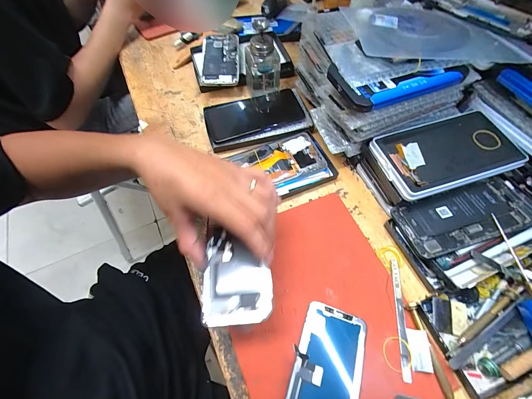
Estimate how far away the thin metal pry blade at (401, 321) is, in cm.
30.0
